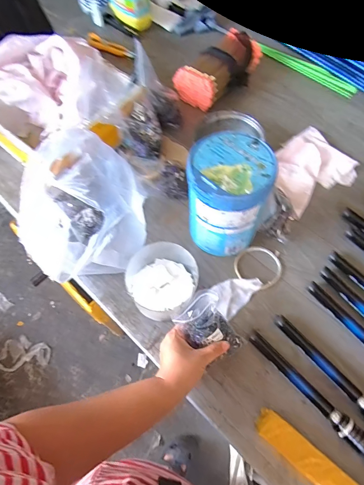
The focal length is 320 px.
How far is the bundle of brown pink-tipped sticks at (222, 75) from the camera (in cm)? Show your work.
Edge pixels: (181, 100), (257, 42)
Real size ≈ 23.3 cm
Size in pixels = sqrt((257 - 181)^2 + (100 - 42)^2) = 96 px
Depth = focal length * real size / size in pixels = 320 * 23.3 / 96 = 77.7 cm
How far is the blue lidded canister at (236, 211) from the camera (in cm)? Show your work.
Edge pixels: (229, 131), (229, 256)
Real size ≈ 21.1 cm
Size in pixels = 256 - 131 = 125 px
Depth = focal length * real size / size in pixels = 320 * 21.1 / 125 = 54.0 cm
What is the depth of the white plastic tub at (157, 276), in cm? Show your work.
Edge pixels: (160, 241), (160, 321)
Real size ≈ 13.5 cm
Size in pixels = 321 - 241 = 80 px
Depth = focal length * real size / size in pixels = 320 * 13.5 / 80 = 54.0 cm
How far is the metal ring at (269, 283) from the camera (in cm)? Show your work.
Edge pixels: (233, 268), (283, 268)
Real size ≈ 9.1 cm
Size in pixels = 283 - 233 = 50 px
Depth = focal length * real size / size in pixels = 320 * 9.1 / 50 = 58.2 cm
